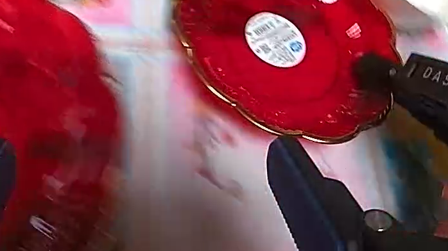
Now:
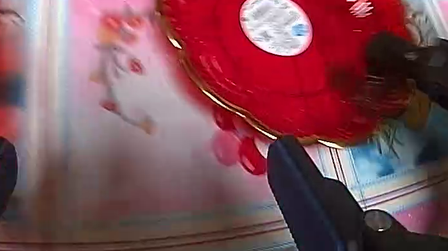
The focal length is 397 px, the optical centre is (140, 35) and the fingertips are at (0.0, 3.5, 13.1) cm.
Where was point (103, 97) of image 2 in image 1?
[198, 165]
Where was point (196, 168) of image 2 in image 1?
[275, 229]
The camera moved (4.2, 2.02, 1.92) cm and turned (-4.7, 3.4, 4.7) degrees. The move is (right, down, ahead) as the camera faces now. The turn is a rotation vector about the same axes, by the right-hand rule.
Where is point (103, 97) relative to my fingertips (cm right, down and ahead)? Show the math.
Same point in image 1: (198, 165)
Lens distortion: small
Corrected for the turn = (198, 165) rotated by (4.7, -3.4, -4.7) degrees = (182, 125)
Shift in x = 182 - 103 = 79 px
Pixels from centre = 182 - 140 = 42 px
Depth = (focal length · move right - pixels from centre · move ahead) / shift = (397 · 4.2 - 42 · 1.92) / 79 = (1667.4 - 80.64) / 79 = 1586.76 / 79 = 20.1 cm
Right of the camera = (x - centre x) · depth / focal length = (103 - 140) · 20.1 / 397 = -1.9 cm
Down from the camera = (y - centre y) · depth / focal length = (97 - 35) · 20.1 / 397 = 3.1 cm
From the fingertips = (right, down, depth) - fingertips = (-1.9, 3.1, 20.1) - (0.0, 3.5, 13.1) = (-1.9, -0.4, 7.0) cm
Between the fingers? no
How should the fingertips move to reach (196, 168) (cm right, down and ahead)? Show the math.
Same point in image 1: (275, 229)
Lens distortion: too large to triangulate
Depth ≈ 17.7 cm
Right of the camera ≈ 2.6 cm
Down from the camera ≈ 6.3 cm
From the fingertips = (right, down, depth) - fingertips = (2.6, 6.3, 17.7) - (0.0, 3.5, 13.1) = (2.6, 2.8, 4.6) cm
Between the fingers? no
